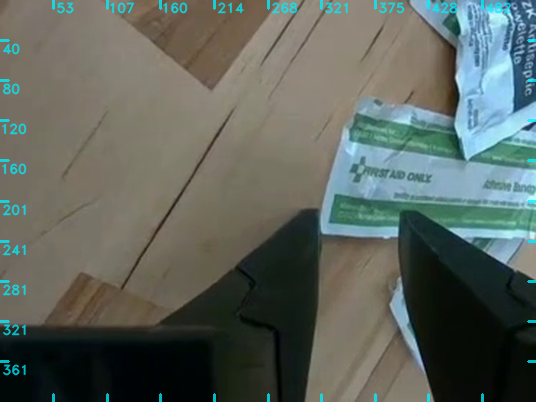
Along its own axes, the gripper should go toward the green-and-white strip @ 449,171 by 2.9 centimetres right and 0.3 centimetres up.
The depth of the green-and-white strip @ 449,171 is 13.8 centimetres.
